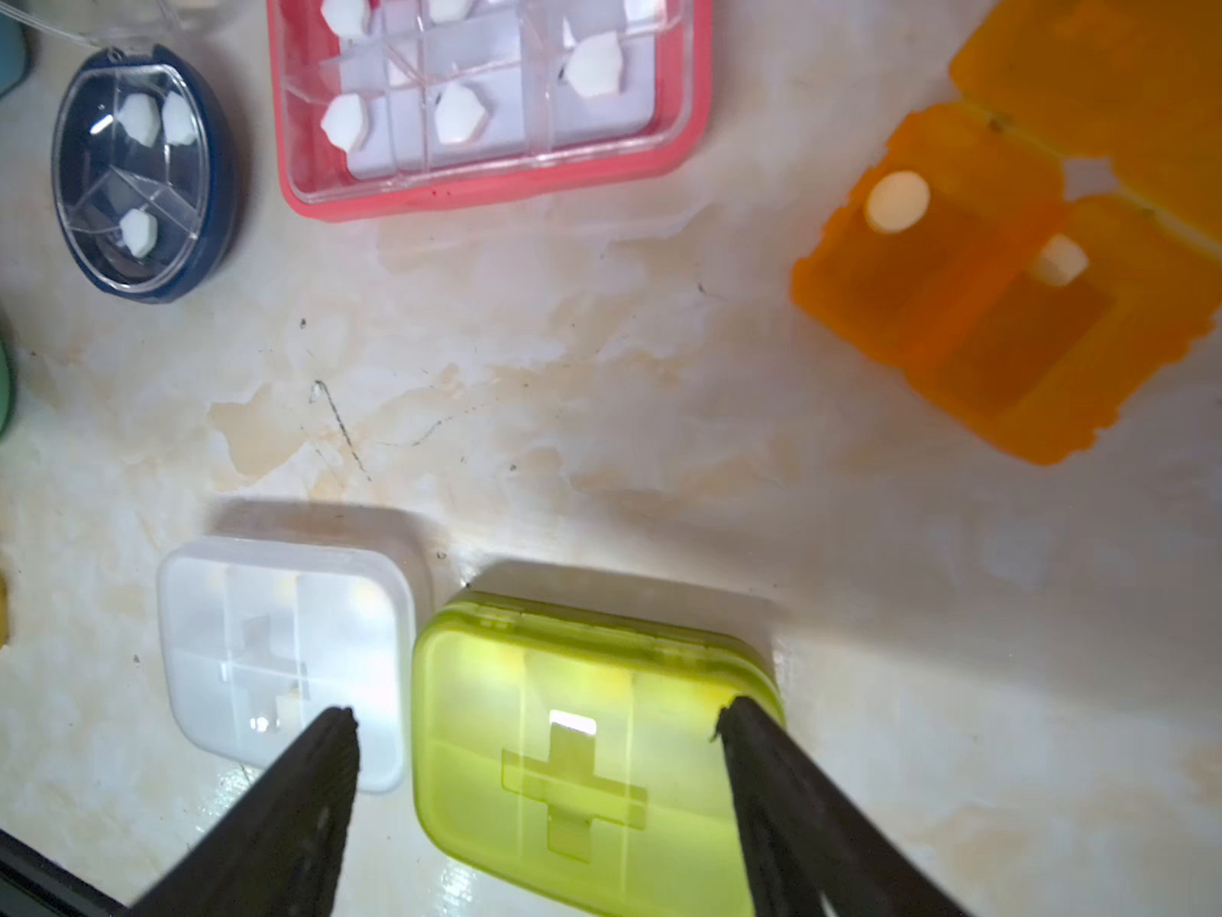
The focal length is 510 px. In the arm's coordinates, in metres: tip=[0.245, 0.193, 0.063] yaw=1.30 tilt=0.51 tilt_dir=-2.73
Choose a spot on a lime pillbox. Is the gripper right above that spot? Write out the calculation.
Lime pillbox: at (587, 738)
Spot straight below the gripper: (595, 646)
Gap right in the picture ≈ -0.001 m
Gap up in the picture ≈ -0.022 m
Picture right, in the arm's axes = (cos(yaw), sin(yaw)) = (cos(1.30), sin(1.30)) = (0.267, 0.964)
Picture up, in the arm's axes = (-sin(yaw), cos(yaw)) = (-0.964, 0.267)
Move = gap right × picture right + gap up × picture up = -0.001 × (0.267, 0.964) + (-0.022) × (-0.964, 0.267) = (0.021, -0.007) m
New position = tip + move = (0.245, 0.193) + (0.021, -0.007) = (0.266, 0.186) m
Length of the move = √(0.021² + (-0.007)²) = 0.022 m
Lined up (within 0.02 m)? 0.022 ≥ 0.02, so no
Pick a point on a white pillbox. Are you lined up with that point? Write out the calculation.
White pillbox: at (283, 644)
Spot straight below the gripper: (595, 646)
Gap right in the picture ≈ -0.098 m
Gap up in the picture ≈ -0.013 m
Picture right, in the arm's axes = (cos(yaw), sin(yaw)) = (cos(1.30), sin(1.30)) = (0.267, 0.964)
Picture up, in the arm's axes = (-sin(yaw), cos(yaw)) = (-0.964, 0.267)
Move = gap right × picture right + gap up × picture up = -0.098 × (0.267, 0.964) + (-0.013) × (-0.964, 0.267) = (-0.014, -0.098) m
New position = tip + move = (0.245, 0.193) + (-0.014, -0.098) = (0.231, 0.095) m
Length of the move = √((-0.014)² + (-0.098)²) = 0.099 m
Lined up (within 0.02 m)? 0.099 ≥ 0.02, so no
